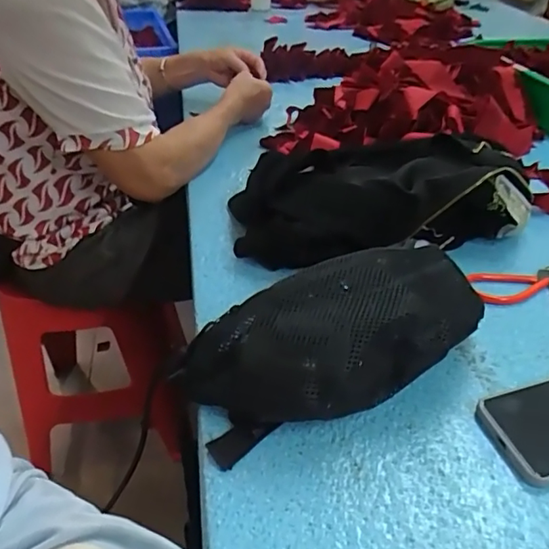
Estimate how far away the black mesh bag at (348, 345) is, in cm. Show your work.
Endpoints: (193, 401), (463, 275)
Real size ≈ 24.6 cm
Size in pixels = √((463 − 193)² + (401 − 275)²) = 298 px
Focal length ≈ 520 px
Distance from the camera = focal length × real size ÷ size in pixels = 520 × 24.6 ÷ 298 = 42.9 cm
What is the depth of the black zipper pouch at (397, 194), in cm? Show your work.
Endpoints: (231, 215), (528, 185)
Real size ≈ 36.5 cm
Size in pixels = √((528 − 231)² + (215 − 185)²) = 299 px
Distance from the camera = focal length × real size ÷ size in pixels = 520 × 36.5 ÷ 299 = 63.5 cm
